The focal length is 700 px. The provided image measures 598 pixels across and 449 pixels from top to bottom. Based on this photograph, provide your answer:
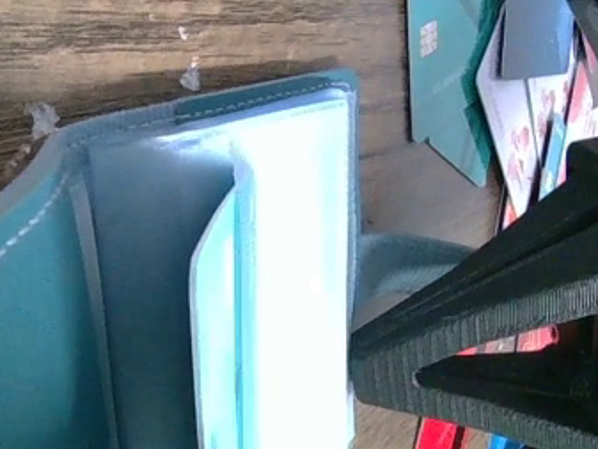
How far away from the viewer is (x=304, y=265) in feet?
0.448

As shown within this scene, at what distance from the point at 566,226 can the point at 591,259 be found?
21 mm

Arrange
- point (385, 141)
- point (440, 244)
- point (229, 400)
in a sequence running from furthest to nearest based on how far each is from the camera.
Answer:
point (440, 244), point (385, 141), point (229, 400)

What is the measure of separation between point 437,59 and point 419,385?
93 millimetres

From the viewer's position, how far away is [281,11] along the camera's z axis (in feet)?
0.473

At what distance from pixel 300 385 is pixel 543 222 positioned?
7.8 centimetres

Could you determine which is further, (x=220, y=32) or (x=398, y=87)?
(x=398, y=87)

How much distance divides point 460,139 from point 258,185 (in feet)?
0.420

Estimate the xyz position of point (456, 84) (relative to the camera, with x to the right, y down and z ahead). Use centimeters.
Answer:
(4.7, -4.2, 22.3)

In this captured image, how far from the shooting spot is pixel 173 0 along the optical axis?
0.385 feet

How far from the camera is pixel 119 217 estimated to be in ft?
0.336

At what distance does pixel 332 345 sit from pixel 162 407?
51 mm

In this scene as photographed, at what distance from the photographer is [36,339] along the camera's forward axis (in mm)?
89

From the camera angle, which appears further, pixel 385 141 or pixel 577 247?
pixel 385 141

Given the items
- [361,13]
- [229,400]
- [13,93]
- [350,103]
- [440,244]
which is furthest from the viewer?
[440,244]

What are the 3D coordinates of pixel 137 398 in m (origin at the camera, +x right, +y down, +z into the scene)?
(-0.026, 0.028, 0.107)

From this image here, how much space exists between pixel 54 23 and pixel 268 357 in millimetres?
70

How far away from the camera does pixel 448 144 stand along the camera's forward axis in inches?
8.88

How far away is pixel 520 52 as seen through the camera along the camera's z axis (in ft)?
0.836

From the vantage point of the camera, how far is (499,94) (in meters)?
0.247

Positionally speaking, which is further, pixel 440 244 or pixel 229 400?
pixel 440 244

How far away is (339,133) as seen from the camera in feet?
0.459

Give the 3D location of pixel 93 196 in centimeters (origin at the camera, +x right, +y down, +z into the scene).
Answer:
(-3.0, -0.4, 10.0)
